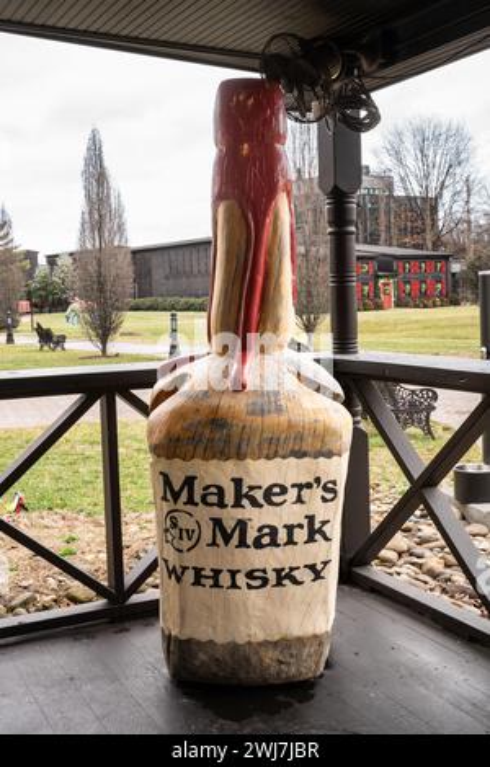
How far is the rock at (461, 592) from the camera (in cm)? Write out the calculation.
Endpoints: (446, 593), (475, 594)
True span ≈ 15.4 cm
Apparent span = √((475 - 446)² + (594 - 593)²) = 29 px
Focal length ≈ 790 px
Depth = focal length × true span / apparent span = 790 × 15.4 / 29 = 419.5 cm
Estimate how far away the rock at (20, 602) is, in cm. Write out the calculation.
Endpoints: (9, 610), (35, 594)
True span ≈ 16.4 cm
Apparent span = √((35 - 9)² + (610 - 594)²) = 31 px
Depth = focal length × true span / apparent span = 790 × 16.4 / 31 = 417.9 cm
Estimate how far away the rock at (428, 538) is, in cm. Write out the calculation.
Endpoints: (417, 539), (440, 537)
True span ≈ 14.8 cm
Apparent span = √((440 - 417)² + (539 - 537)²) = 23 px
Depth = focal length × true span / apparent span = 790 × 14.8 / 23 = 508.3 cm
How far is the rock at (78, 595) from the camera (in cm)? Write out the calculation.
Endpoints: (65, 594), (95, 594)
True span ≈ 15.8 cm
Apparent span = 95 - 65 = 30 px
Depth = focal length × true span / apparent span = 790 × 15.8 / 30 = 416.1 cm
